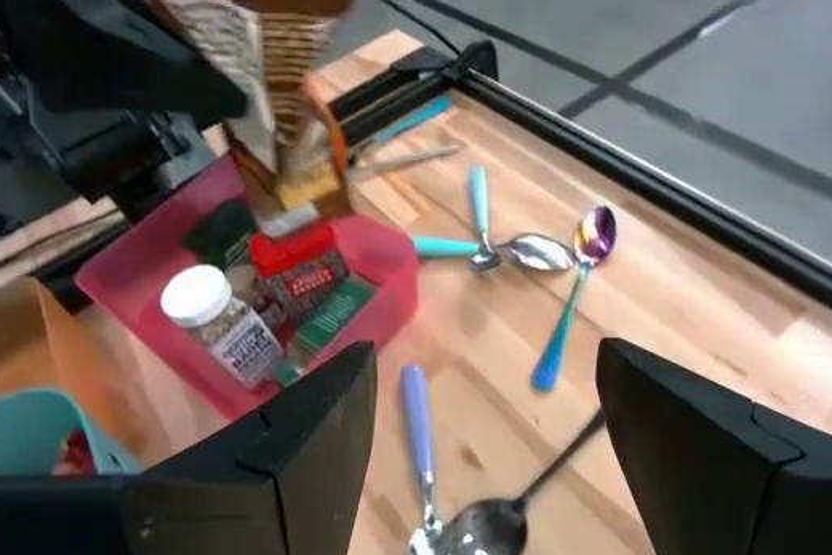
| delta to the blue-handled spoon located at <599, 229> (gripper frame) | right: 120 mm, down: 62 mm and forward: 341 mm |
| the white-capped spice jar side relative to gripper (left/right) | left |
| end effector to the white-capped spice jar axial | 220 mm |
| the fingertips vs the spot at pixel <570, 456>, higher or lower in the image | higher |
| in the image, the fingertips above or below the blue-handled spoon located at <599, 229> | below |
